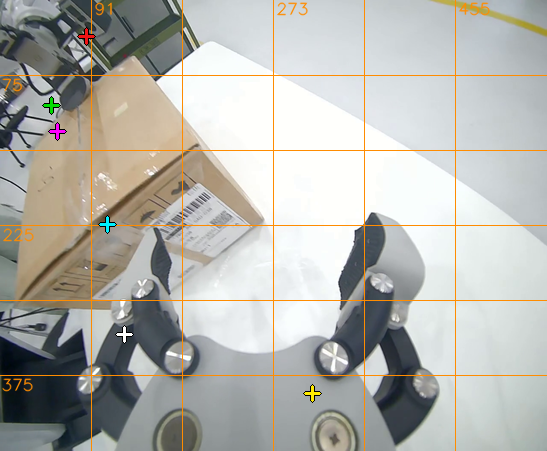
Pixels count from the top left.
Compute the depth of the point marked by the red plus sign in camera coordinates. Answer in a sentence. The z-distance from the camera to the point marked by the red plus sign is 113.6 cm.
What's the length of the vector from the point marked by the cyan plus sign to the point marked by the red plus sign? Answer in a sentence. The real-world distance between the point marked by the cyan plus sign and the point marked by the red plus sign is approximately 178.4 cm.
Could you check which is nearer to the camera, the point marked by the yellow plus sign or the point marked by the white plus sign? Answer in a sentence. In the depth comparison of the point marked by the yellow plus sign and the point marked by the white plus sign, the closer one is the point marked by the yellow plus sign.
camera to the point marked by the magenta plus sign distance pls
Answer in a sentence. The range from the camera to the point marked by the magenta plus sign is 28.8 cm.
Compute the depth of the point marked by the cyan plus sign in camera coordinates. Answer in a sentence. The camera is separated from the point marked by the cyan plus sign by 17.0 cm.
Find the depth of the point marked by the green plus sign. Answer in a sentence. Relative to the camera, the point marked by the green plus sign sits at a depth of 220.0 cm.
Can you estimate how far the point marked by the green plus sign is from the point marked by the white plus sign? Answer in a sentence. The straight-line distance between the point marked by the white plus sign and the point marked by the green plus sign is 354.3 cm.
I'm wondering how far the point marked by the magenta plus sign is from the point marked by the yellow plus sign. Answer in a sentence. The distance from the point marked by the yellow plus sign to the point marked by the magenta plus sign is 44.2 cm.
